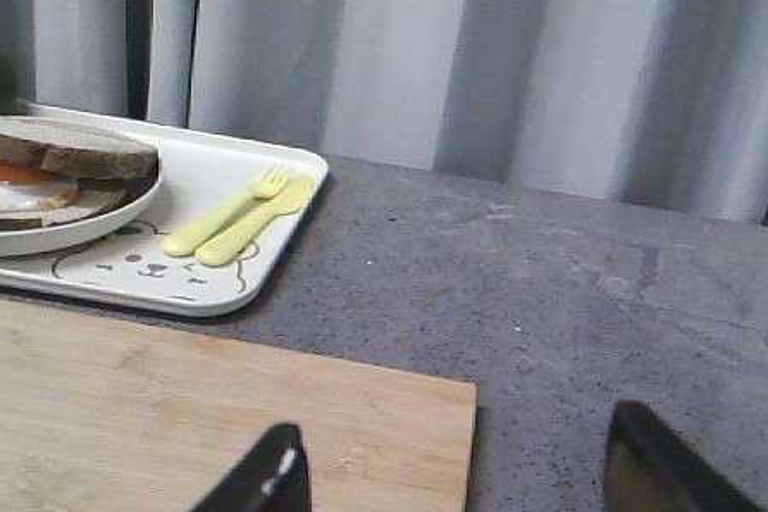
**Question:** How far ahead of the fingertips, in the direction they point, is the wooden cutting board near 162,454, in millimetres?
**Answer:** About 216 mm

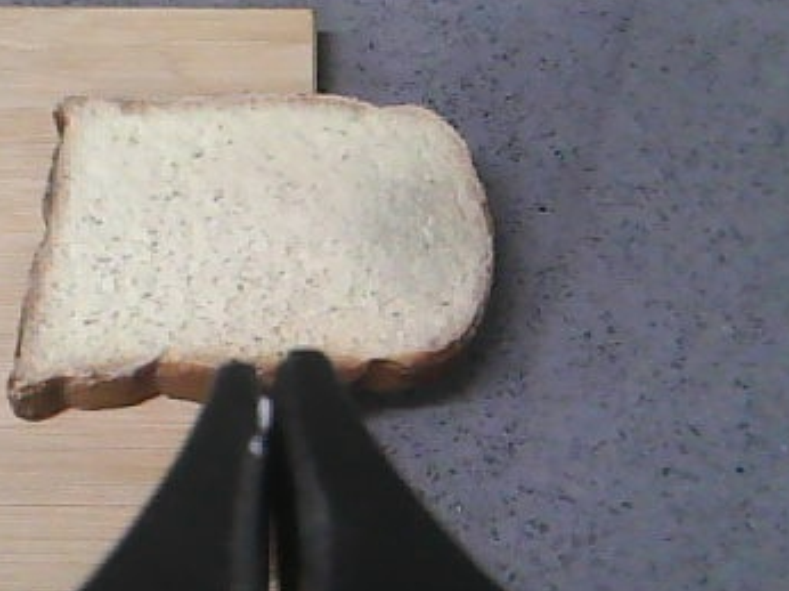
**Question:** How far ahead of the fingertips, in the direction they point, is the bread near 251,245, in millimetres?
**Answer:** About 207 mm

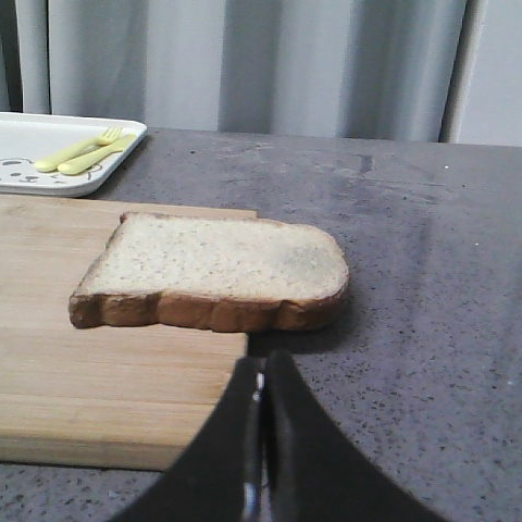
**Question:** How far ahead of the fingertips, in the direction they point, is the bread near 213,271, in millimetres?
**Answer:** About 163 mm

